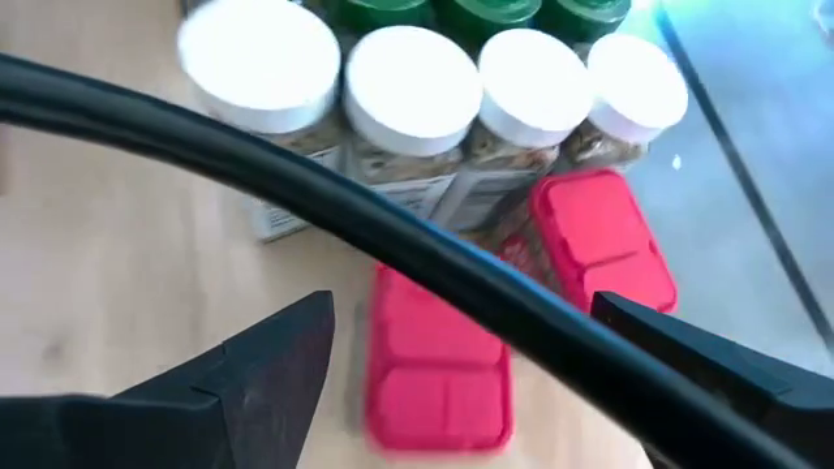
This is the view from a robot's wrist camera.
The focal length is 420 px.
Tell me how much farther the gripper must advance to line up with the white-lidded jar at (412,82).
~4.9 centimetres
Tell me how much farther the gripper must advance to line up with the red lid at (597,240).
~5.7 centimetres
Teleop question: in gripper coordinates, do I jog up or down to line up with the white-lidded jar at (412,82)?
Up
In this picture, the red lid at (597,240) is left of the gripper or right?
Right
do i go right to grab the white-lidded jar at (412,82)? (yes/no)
No
